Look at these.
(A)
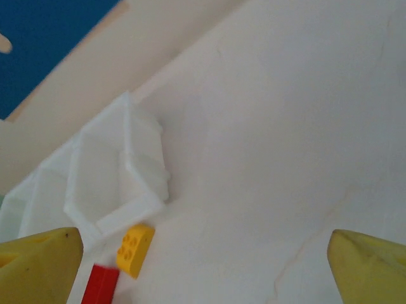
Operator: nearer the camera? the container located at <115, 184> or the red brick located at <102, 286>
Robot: Should be the red brick.
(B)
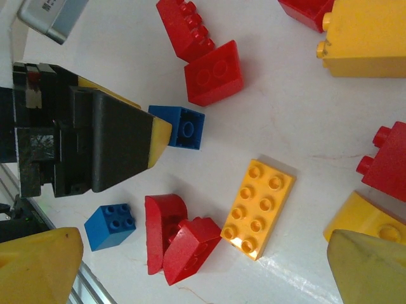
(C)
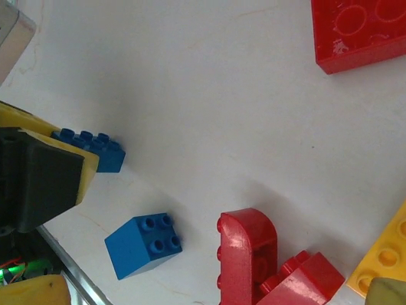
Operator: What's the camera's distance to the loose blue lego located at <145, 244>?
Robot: Depth: 0.19 m.
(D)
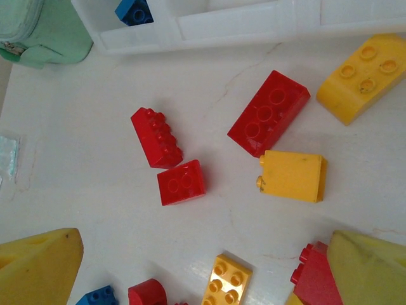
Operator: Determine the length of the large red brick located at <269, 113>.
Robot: I'd put the large red brick located at <269, 113> at 0.06 m.
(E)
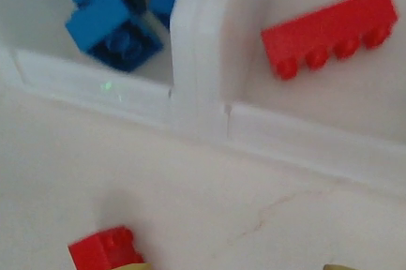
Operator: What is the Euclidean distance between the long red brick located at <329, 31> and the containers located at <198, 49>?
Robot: About 0.07 m apart.
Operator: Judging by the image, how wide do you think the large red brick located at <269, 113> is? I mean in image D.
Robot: Probably around 0.04 m.
